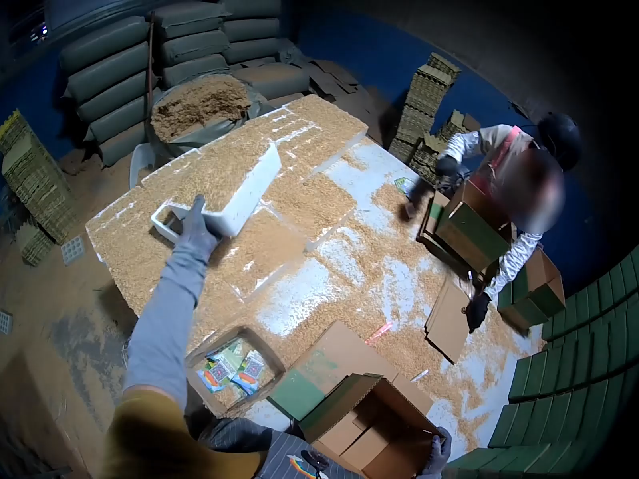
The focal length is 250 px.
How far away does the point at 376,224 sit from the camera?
889mm

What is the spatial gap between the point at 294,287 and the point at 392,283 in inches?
12.95

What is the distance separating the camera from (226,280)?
577mm

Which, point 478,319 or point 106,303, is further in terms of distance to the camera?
point 106,303

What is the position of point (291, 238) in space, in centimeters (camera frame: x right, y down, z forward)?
(-7.7, -0.2, 68.6)

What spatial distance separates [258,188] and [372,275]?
1.510 ft

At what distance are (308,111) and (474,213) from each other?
2.758 feet

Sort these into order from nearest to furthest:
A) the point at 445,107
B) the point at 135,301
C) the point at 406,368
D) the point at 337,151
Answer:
1. the point at 135,301
2. the point at 406,368
3. the point at 337,151
4. the point at 445,107

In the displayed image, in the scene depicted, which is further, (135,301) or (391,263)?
(391,263)

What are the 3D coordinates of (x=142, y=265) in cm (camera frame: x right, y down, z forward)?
(-46.7, 7.1, 52.6)

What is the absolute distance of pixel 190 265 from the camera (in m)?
0.354

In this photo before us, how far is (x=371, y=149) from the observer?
1.108m

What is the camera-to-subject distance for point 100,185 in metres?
1.438

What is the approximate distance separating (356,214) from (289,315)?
0.443 metres

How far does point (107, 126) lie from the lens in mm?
1261

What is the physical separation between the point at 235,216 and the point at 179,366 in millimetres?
301

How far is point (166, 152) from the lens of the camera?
1.477m

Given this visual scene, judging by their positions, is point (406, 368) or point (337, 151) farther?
point (337, 151)

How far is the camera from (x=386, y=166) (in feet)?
3.557

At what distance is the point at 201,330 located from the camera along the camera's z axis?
1.640 ft

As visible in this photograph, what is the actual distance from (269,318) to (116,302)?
114.9cm

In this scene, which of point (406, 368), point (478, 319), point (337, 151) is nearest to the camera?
point (406, 368)

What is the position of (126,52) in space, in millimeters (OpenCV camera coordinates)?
(-1325, -1364, 938)
